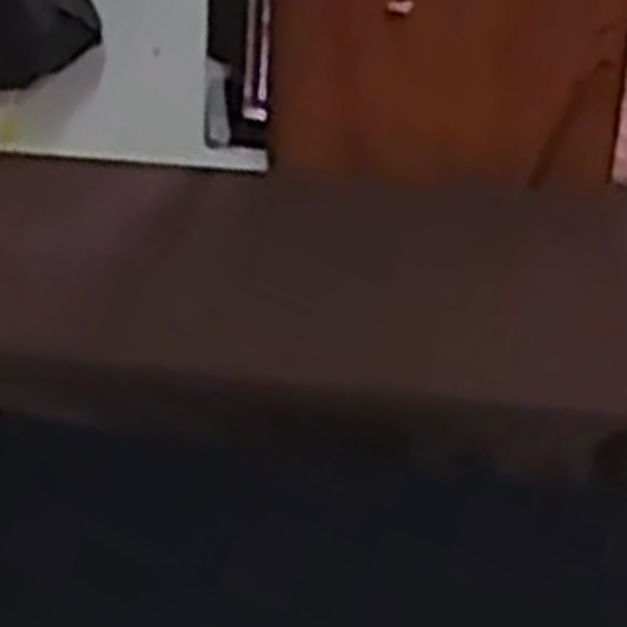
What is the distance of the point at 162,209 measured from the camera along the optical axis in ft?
4.444

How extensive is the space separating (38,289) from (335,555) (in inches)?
22.04

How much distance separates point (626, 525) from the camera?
1.008m

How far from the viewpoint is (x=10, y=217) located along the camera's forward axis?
55.85 inches

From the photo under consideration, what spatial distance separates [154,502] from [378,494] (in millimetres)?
169

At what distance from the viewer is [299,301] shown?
1398mm

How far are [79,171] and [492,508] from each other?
55.3 centimetres

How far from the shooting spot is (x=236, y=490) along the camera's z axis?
1048 mm

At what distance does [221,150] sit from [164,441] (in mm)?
629

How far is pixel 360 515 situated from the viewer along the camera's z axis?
1014 mm

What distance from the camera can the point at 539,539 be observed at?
3.317ft

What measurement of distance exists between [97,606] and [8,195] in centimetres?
57.4

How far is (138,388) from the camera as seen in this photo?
1.047 metres

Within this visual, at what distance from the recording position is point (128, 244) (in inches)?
54.93

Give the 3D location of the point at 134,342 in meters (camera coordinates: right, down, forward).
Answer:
(-0.179, 0.030, 1.471)

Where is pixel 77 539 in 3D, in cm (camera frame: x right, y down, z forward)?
(-16.4, 15.8, 102.6)

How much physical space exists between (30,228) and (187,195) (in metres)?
0.183

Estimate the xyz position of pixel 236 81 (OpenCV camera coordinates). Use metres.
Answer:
(-0.082, -0.249, 1.584)
